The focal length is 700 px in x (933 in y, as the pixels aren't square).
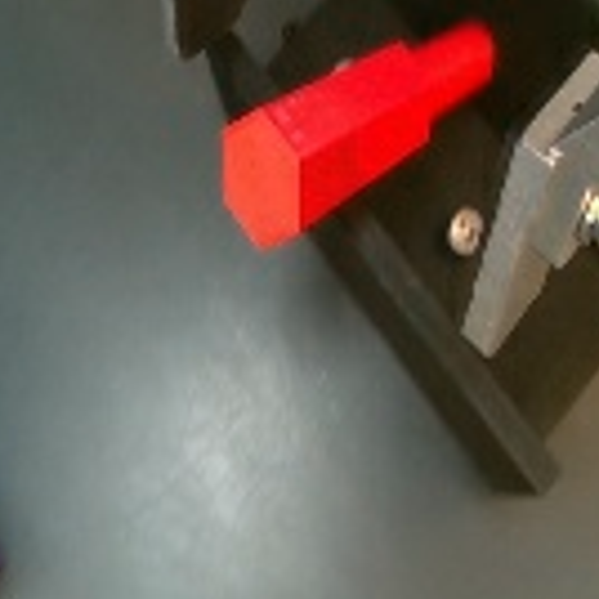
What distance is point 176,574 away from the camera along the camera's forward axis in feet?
0.677

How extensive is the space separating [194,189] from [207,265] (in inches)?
0.77

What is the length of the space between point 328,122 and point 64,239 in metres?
0.116

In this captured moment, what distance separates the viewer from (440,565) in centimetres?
20.2

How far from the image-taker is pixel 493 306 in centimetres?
12.1

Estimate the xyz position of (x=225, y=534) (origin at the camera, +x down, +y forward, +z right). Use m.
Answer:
(0.052, 0.207, -0.022)

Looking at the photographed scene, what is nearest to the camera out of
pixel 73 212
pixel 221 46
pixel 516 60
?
pixel 221 46

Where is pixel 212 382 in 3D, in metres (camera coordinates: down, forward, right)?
(0.019, 0.214, -0.027)

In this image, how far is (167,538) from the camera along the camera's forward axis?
20.8cm

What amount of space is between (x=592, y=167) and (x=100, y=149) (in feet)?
0.549

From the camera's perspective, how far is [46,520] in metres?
0.211

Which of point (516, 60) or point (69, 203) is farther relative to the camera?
point (69, 203)

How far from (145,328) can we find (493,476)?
4.27 inches

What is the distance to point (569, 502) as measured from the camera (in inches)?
7.98

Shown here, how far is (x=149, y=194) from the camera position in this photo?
0.225 m

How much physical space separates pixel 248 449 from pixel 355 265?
2.25 inches

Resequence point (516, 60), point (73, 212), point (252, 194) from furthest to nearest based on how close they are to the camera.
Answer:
point (73, 212) → point (516, 60) → point (252, 194)

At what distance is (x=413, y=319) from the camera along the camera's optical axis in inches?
6.48

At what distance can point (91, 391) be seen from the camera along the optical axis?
0.709ft

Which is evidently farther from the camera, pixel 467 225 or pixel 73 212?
pixel 73 212

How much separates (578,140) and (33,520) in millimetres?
177

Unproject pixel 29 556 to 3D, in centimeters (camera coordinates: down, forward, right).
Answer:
(5.8, 21.0, -8.1)

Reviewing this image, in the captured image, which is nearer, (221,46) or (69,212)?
(221,46)
